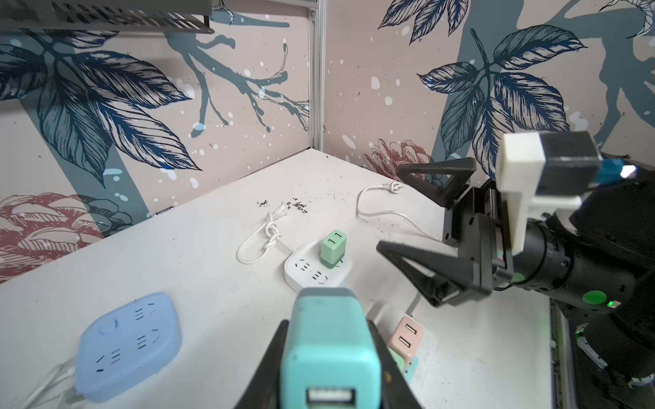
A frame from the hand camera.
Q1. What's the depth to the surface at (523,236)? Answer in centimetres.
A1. 18.5 centimetres.

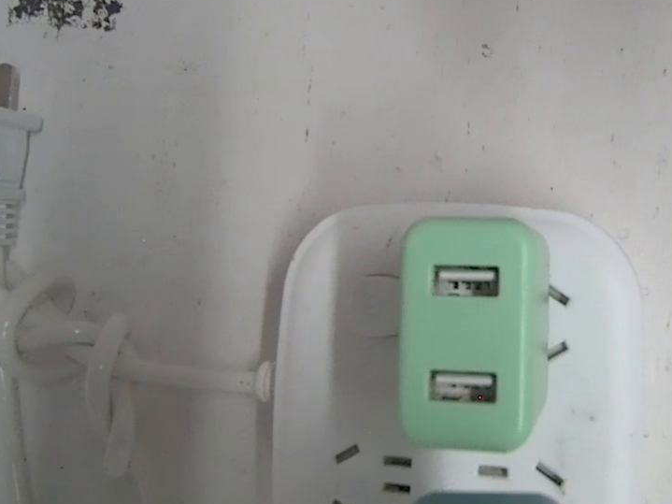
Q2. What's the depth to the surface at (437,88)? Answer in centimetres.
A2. 19.7 centimetres.

